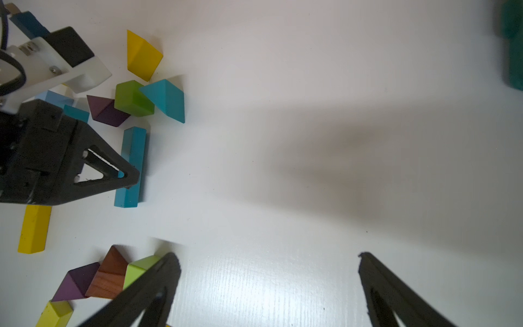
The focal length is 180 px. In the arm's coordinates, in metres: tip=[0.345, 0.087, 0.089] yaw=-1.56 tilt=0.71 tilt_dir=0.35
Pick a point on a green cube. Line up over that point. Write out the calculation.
Green cube: pixel (131, 102)
Where the gripper would land: (287, 236)
Error right in the image ≈ -0.179 m
Error up in the image ≈ 0.135 m
Image right, in the arm's axes = (cos(yaw), sin(yaw)) = (cos(-1.56), sin(-1.56)) = (0.011, -1.000)
Image up, in the arm's axes = (-sin(yaw), cos(yaw)) = (1.000, 0.011)
Move = error right * image right + error up * image up = -0.179 * (0.011, -1.000) + 0.135 * (1.000, 0.011) = (0.133, 0.180) m
New position = tip + move = (0.345, 0.087) + (0.133, 0.180) = (0.478, 0.267) m
Distance to move = sqrt(0.133^2 + 0.180^2) = 0.224 m
Lined up before moving (within 0.02 m)? 0.224 >= 0.02, so no
